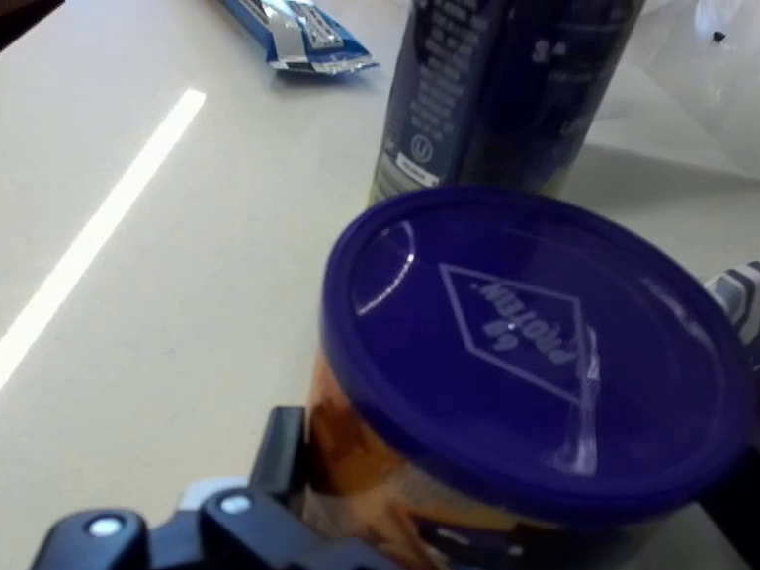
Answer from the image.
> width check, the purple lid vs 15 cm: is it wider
no
